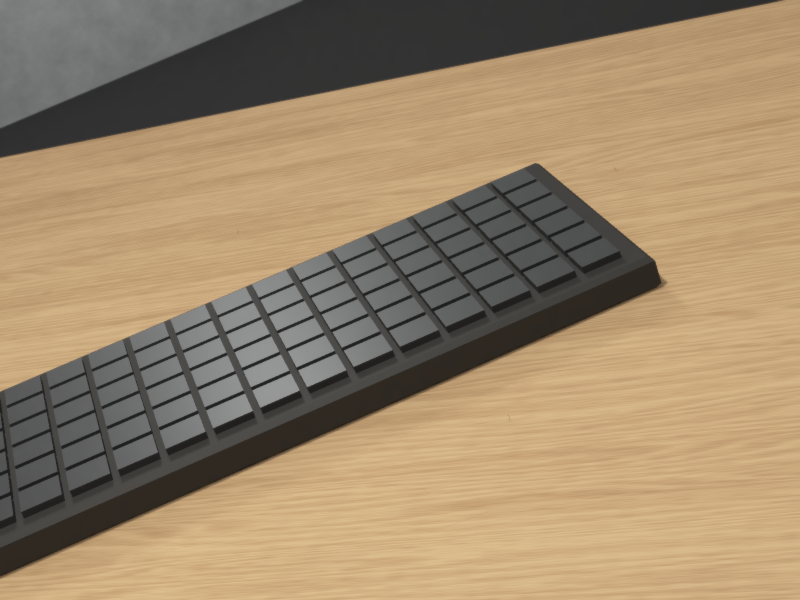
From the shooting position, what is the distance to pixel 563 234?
675mm

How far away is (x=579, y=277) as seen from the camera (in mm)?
645

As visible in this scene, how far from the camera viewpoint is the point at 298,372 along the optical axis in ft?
2.13

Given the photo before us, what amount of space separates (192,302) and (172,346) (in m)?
0.08

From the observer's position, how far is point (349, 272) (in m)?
0.71

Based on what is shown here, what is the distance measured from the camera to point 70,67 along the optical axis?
3.63 meters

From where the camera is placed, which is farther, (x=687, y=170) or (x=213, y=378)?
(x=687, y=170)

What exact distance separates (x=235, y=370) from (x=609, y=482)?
18.5cm

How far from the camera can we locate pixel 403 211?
2.598 ft

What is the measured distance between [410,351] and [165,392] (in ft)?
0.34

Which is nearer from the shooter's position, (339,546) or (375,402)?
(339,546)

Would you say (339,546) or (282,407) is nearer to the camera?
(339,546)

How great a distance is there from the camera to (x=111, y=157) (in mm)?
1005

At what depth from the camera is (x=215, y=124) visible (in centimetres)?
99.6

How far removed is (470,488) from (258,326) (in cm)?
15.8

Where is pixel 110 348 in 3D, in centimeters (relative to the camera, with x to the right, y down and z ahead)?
(-12.3, 2.1, 72.1)

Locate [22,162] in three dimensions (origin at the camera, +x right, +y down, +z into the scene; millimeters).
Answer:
(-235, -86, 1054)
